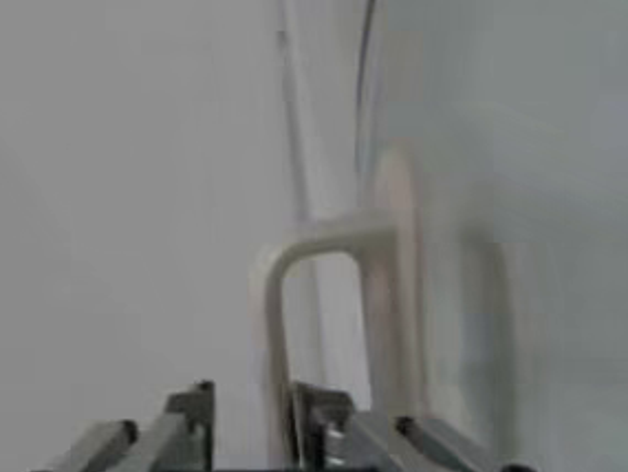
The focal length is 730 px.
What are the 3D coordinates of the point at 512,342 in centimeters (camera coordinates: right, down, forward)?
(5.2, 2.8, 20.2)

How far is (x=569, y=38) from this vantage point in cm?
15.5

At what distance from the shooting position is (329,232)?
230mm

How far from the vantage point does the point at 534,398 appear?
19.5 cm

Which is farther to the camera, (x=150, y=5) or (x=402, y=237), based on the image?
(x=150, y=5)

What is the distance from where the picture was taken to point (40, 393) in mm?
525

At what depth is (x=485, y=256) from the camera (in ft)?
0.70

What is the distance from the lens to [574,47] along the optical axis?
0.505ft

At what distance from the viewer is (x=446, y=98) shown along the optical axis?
22.1 centimetres

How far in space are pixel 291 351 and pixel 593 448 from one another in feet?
1.30

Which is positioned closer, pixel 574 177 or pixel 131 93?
pixel 574 177

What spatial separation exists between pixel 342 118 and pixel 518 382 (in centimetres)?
20.7

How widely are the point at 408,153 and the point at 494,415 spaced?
95 millimetres

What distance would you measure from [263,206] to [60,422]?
225 mm

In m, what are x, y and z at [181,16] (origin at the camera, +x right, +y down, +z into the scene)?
(-0.095, -0.155, 0.505)

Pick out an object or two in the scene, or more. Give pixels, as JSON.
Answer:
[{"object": "thin cream handle", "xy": [325, 309]}]

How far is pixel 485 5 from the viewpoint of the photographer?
189 millimetres
